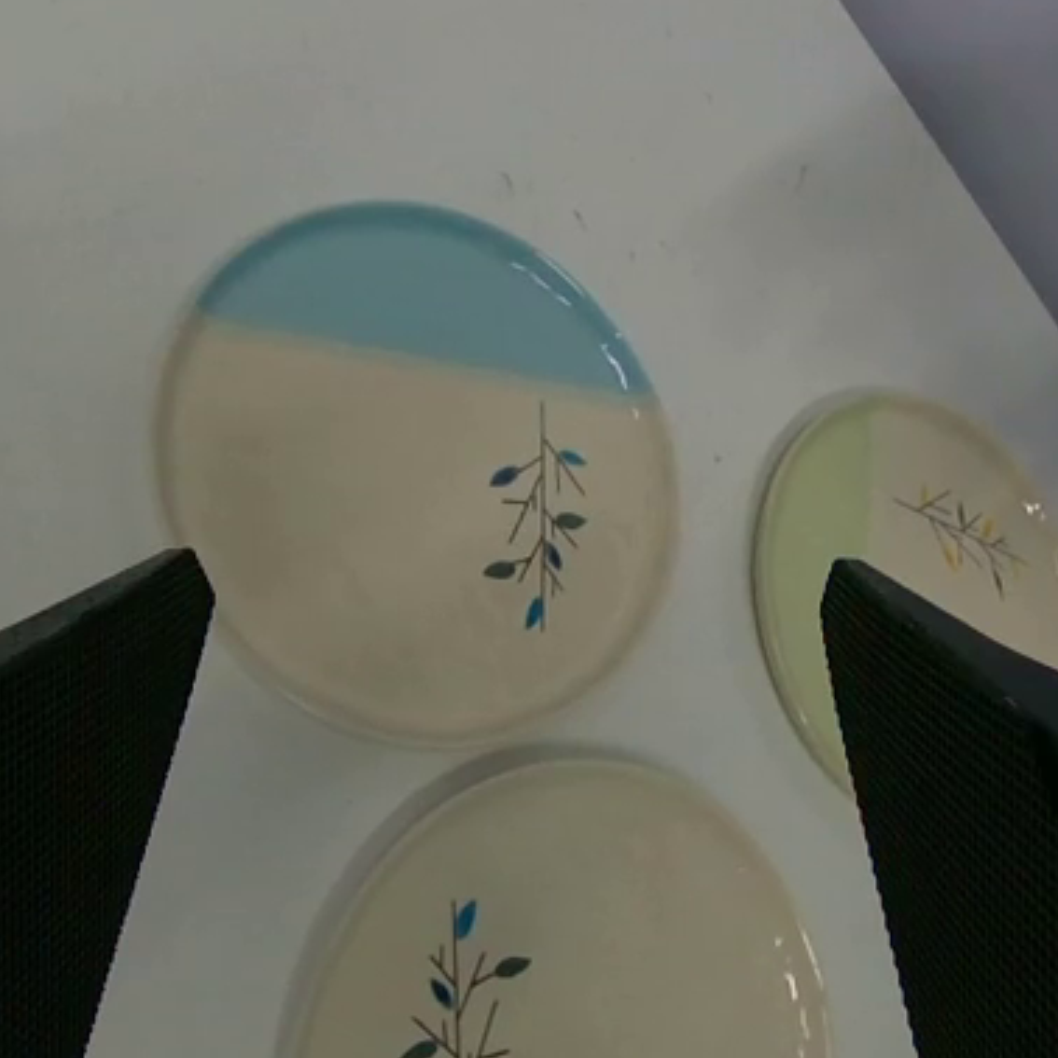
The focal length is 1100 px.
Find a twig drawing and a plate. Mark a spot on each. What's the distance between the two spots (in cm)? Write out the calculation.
Twig drawing: at (544, 519), depth ≈ 42.5 cm
Plate: at (415, 449), depth ≈ 40.7 cm
Gap across the image ≈ 5.5 cm
Depth gap = 42.5 - 40.7 = 1.8 cm
Distance = √(gap across the image² + depth gap²) = √(5.5² + 1.8²) = 5.8 cm
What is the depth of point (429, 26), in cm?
47.2
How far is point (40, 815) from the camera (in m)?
0.10
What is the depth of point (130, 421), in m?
0.36
